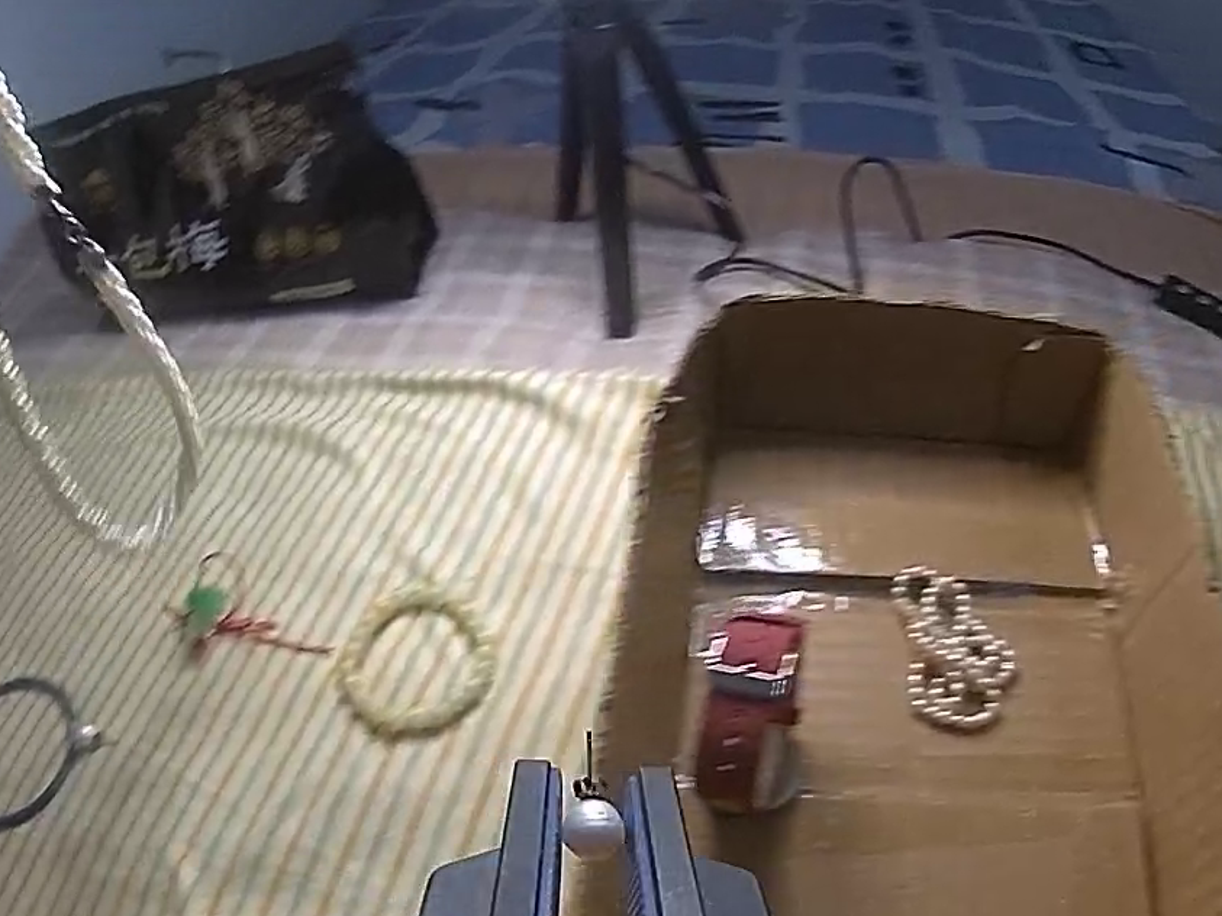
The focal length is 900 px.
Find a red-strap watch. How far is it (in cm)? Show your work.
Position in the image: (751, 712)
Endpoints: (741, 810), (757, 615)
Size in pixels = √((757 − 741)² + (810 − 615)²) = 196 px
Physical size ≈ 5.2 cm
Depth = focal length × physical size / size in pixels = 900 × 5.2 / 196 = 23.9 cm
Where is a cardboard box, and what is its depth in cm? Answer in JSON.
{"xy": [1080, 857], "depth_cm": 22.7}
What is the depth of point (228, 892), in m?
0.263
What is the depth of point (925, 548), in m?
0.311
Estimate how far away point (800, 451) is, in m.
0.350
